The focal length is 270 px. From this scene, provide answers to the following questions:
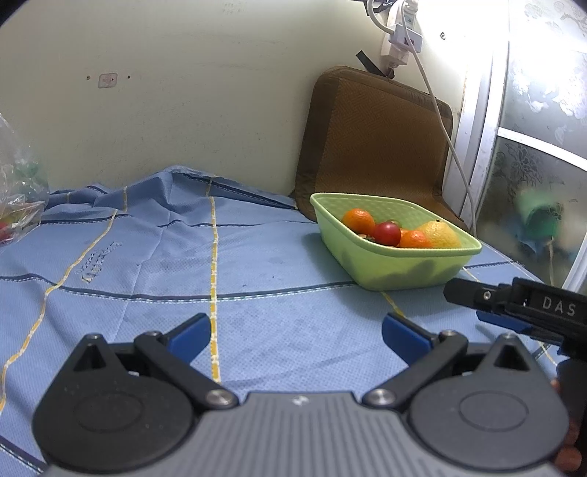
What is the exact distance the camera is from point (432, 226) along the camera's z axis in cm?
26.9

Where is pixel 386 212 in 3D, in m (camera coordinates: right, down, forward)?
(0.128, -0.059, 0.388)

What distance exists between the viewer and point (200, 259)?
0.255 m

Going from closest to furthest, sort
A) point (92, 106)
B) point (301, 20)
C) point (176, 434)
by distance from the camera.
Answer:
point (176, 434) → point (92, 106) → point (301, 20)

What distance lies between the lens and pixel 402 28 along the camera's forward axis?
335 millimetres

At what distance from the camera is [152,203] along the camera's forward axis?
1.190 feet

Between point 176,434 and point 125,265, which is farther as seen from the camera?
point 125,265

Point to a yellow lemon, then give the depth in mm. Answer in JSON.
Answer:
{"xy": [442, 235], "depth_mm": 260}

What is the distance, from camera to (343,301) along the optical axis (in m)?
0.234

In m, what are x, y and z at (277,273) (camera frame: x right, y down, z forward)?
(-0.022, 0.020, 0.260)

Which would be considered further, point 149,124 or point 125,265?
point 149,124

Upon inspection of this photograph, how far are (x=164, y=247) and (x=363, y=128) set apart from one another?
389mm

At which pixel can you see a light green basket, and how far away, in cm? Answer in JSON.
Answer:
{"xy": [389, 272], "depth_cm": 23.3}

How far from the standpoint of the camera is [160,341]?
0.290 ft

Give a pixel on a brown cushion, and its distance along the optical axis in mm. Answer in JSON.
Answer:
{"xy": [374, 143], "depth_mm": 479}

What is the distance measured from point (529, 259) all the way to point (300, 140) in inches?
22.18

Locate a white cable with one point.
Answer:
(451, 147)

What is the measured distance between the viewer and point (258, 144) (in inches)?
17.24

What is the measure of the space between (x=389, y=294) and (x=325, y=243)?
0.340ft

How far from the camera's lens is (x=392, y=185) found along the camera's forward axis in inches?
21.24

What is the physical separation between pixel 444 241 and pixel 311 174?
0.288 meters

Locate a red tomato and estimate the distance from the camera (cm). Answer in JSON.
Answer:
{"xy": [387, 233], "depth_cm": 25.7}
